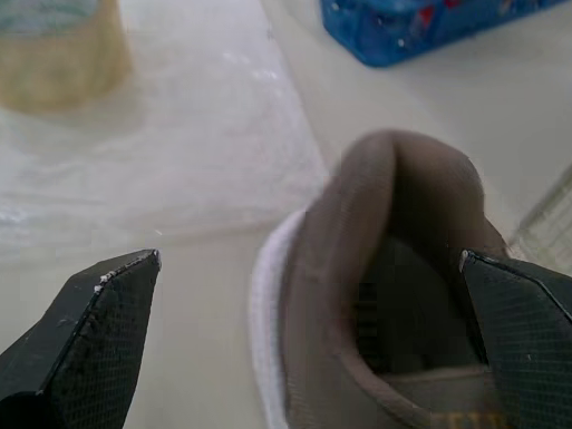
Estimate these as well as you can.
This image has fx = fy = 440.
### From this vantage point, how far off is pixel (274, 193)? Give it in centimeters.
approximately 23.0 centimeters

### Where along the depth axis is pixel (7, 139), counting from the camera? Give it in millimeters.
approximately 237 millimeters

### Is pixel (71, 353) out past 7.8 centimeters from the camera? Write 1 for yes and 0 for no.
0

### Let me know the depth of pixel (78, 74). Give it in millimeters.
approximately 244 millimeters

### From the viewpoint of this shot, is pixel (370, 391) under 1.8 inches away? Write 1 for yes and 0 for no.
0

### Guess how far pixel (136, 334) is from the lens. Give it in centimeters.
approximately 8.2 centimeters

